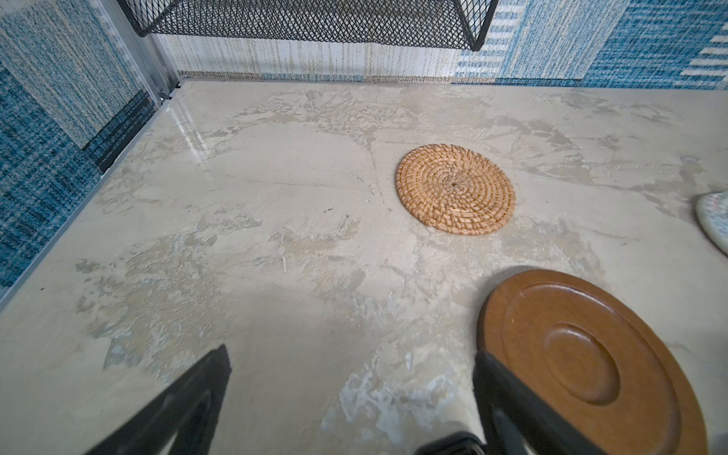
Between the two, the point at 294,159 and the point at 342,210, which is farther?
the point at 294,159

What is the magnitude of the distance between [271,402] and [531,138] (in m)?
0.34

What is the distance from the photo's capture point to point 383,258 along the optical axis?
19.5 centimetres

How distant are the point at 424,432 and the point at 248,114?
0.33 meters

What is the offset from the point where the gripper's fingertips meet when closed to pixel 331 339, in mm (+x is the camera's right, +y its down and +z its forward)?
(-11, 20, 68)

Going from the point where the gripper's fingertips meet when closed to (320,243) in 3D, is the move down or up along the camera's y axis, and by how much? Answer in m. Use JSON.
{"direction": "up", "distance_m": 0.033}

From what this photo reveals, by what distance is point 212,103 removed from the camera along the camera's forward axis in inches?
12.74

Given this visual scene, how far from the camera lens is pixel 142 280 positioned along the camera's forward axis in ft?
0.60

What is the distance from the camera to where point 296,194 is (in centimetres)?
23.3

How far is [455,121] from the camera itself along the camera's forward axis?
0.30 meters

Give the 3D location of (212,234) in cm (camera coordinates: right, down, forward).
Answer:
(-11.2, 1.1, 20.8)

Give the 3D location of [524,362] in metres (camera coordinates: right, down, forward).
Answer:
(0.102, 0.078, 0.148)

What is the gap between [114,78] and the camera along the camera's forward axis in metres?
0.33

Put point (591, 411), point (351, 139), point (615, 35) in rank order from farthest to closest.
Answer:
point (615, 35), point (351, 139), point (591, 411)

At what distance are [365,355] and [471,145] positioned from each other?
0.23 meters

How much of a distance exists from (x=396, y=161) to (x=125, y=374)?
0.837ft

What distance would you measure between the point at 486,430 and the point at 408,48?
40.4 centimetres

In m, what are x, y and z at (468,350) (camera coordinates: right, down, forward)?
(0.074, 0.076, 0.159)

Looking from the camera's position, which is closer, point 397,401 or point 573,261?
point 397,401

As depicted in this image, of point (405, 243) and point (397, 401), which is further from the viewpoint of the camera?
point (405, 243)

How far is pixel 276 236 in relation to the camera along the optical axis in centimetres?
20.7

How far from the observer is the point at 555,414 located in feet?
0.22

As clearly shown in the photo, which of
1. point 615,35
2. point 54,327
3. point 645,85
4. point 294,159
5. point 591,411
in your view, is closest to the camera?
point 591,411

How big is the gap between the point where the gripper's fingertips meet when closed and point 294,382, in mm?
73

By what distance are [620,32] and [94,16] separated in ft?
2.21

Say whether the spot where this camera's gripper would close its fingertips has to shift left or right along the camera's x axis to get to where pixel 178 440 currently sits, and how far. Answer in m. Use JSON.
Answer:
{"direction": "left", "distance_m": 0.042}

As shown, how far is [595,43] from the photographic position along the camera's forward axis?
35.4 cm
